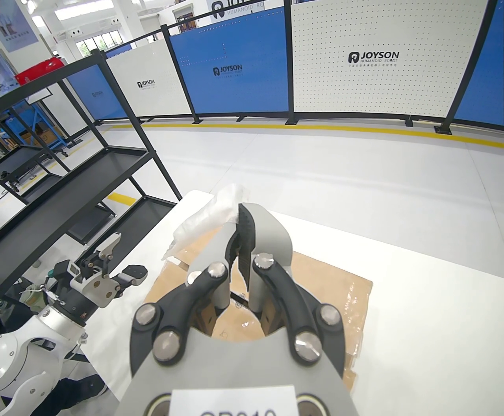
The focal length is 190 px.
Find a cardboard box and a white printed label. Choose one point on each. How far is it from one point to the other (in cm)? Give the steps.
Cardboard box: at (335, 286), depth ≈ 27.9 cm
White printed label: at (277, 400), depth ≈ 5.0 cm
Difference in the image plane ≈ 13.9 cm
Depth difference = 27.9 - 5.0 = 22.9 cm
Distance = √(difference in the image plane² + depth difference²) = √(13.9² + 22.9²) = 26.8 cm
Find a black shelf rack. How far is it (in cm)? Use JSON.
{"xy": [55, 210], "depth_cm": 64.2}
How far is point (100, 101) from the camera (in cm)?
301.5
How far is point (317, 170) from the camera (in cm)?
152.2
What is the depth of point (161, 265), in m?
0.564
